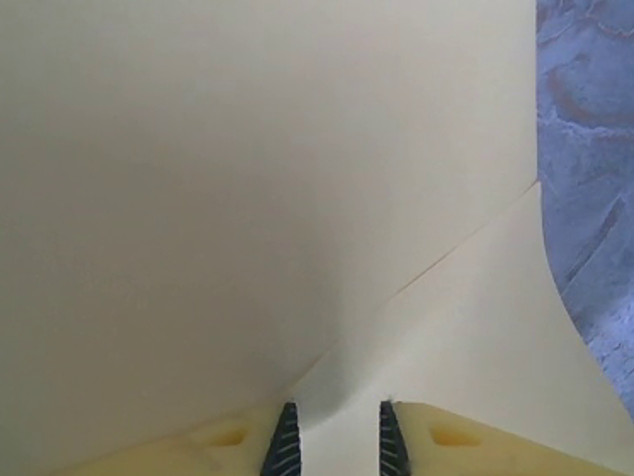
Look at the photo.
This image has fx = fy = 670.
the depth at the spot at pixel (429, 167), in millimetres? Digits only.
98

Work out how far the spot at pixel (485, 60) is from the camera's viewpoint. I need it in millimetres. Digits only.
98

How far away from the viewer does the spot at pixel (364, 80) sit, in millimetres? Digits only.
83

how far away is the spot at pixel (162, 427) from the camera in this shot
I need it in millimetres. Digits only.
81

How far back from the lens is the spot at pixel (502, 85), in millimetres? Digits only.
103

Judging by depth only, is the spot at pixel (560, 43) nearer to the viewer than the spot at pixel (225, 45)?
no

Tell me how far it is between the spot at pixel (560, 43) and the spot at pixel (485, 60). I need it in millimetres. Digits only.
22

